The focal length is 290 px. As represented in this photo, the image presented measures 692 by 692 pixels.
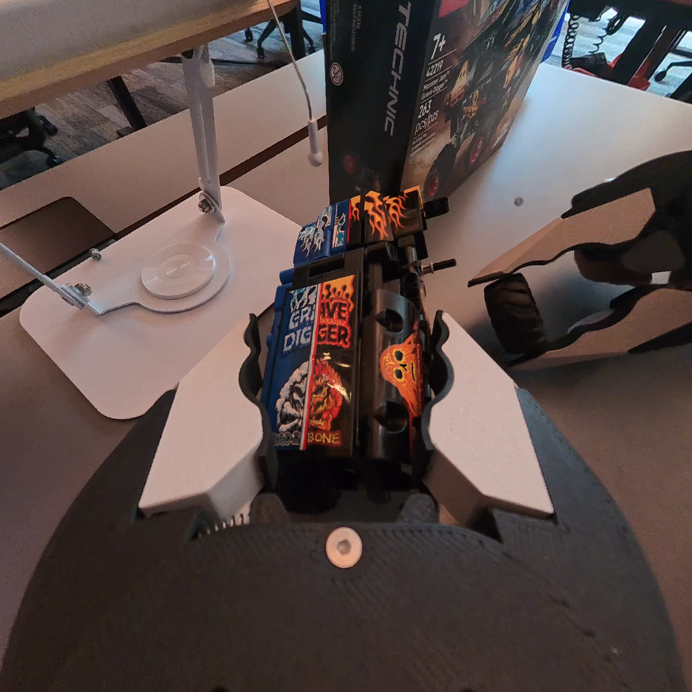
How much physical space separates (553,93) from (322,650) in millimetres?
667

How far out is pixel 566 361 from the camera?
0.195 meters

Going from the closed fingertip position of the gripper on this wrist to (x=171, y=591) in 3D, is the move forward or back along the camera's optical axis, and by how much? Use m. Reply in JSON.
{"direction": "back", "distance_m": 0.107}

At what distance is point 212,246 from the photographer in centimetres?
27.1

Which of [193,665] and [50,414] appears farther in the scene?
[50,414]

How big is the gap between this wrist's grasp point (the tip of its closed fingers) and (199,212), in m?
0.243

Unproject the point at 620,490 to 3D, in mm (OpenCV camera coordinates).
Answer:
(175, 92, 185)

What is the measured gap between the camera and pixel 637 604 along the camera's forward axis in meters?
0.046

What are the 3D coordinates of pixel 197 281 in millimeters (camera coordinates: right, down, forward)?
(-126, -55, 247)

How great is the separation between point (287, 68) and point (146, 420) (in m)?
0.623

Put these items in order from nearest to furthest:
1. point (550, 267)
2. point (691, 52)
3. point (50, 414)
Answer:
point (50, 414) < point (550, 267) < point (691, 52)

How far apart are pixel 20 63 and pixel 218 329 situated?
0.518 ft

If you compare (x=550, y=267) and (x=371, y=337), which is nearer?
(x=371, y=337)

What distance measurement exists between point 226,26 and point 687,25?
1676 mm

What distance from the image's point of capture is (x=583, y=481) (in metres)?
0.063

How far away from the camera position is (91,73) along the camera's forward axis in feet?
0.390

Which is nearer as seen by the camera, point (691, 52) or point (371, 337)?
point (371, 337)

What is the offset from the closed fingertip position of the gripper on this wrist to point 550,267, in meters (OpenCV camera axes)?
(0.193, -0.058, 0.123)

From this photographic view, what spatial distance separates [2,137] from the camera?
87.0cm

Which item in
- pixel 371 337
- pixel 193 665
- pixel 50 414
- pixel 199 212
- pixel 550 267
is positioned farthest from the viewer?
pixel 199 212

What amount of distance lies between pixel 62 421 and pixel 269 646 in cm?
24.7

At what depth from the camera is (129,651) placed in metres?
0.039

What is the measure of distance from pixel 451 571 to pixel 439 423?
35mm

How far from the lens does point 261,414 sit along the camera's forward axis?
0.079 m

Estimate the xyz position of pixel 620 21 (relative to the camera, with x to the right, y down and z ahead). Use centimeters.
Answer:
(123.5, -146.0, 130.4)

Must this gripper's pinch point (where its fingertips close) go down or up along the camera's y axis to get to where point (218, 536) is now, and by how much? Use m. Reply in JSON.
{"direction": "down", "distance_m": 0.049}

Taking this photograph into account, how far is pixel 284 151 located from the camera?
1.187 ft
